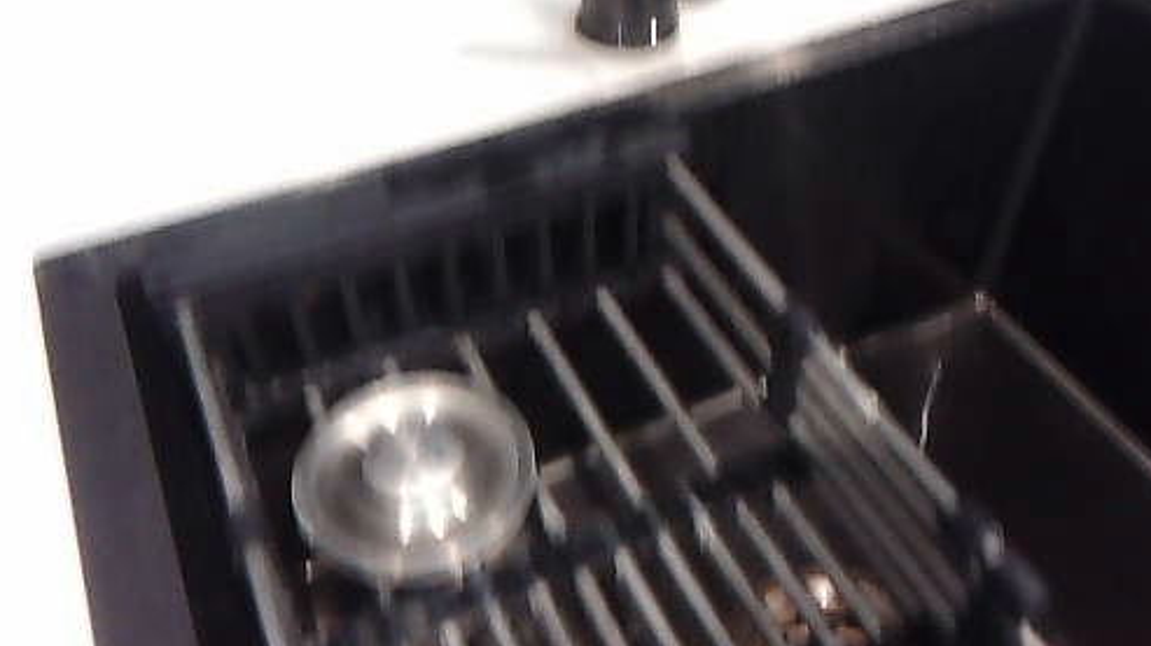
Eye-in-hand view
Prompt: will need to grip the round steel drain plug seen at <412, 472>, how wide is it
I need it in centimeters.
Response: 8.7 cm

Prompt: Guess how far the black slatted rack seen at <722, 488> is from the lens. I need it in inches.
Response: 15.3 in

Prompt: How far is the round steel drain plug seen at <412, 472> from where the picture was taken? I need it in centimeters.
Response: 37.5 cm

